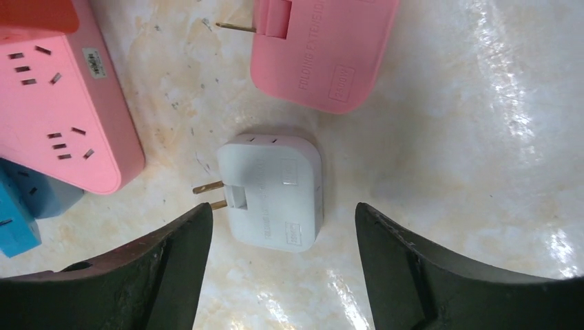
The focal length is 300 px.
1. Pick the farther one: pixel column 516, row 71 or pixel column 500, row 203.
Pixel column 500, row 203
2. Pixel column 202, row 81 — depth?
About 16.2 centimeters
3. Need to know the nearer one: pixel column 182, row 167 or pixel column 334, row 73.
Pixel column 334, row 73
